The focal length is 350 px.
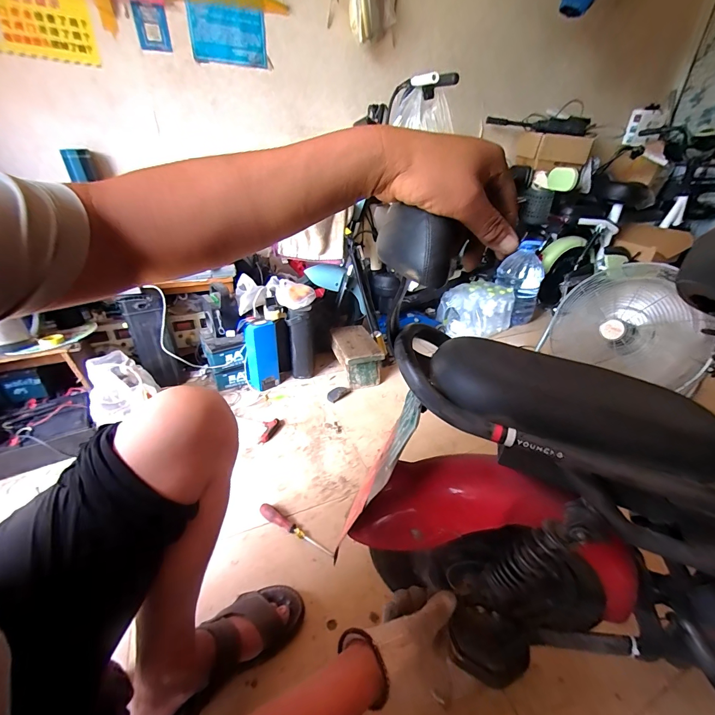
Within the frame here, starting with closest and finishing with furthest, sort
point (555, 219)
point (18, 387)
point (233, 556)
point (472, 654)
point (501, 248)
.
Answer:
point (501, 248), point (472, 654), point (233, 556), point (18, 387), point (555, 219)

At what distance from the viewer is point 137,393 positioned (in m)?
1.029

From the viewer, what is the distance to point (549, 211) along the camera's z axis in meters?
2.100

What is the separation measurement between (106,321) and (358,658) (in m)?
1.463

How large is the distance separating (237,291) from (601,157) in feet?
7.547

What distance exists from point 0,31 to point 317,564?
6.102 ft

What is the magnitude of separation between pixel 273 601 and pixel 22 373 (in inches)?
43.14

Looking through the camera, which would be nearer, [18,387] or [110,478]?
[110,478]

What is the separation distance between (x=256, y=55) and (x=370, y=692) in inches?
79.63

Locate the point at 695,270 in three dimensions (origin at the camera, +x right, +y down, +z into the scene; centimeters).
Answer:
(33.2, -8.6, 34.5)

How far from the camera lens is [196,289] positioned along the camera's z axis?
1386 millimetres

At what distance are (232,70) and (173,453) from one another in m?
1.613

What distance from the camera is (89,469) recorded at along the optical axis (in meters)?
0.408

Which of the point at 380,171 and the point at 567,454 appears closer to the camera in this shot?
the point at 380,171

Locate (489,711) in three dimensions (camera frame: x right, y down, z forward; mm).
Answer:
(225, 605, 598)

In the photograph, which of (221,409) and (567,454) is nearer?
(567,454)

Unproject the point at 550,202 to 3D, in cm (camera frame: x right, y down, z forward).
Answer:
(114.6, -92.2, 208.3)

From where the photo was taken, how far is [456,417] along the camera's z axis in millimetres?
369

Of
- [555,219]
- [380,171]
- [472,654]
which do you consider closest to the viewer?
[380,171]

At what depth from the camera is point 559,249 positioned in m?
2.087

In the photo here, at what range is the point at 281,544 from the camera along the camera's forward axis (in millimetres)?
842

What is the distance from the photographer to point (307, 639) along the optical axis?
676mm

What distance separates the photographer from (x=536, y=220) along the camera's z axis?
217.1cm
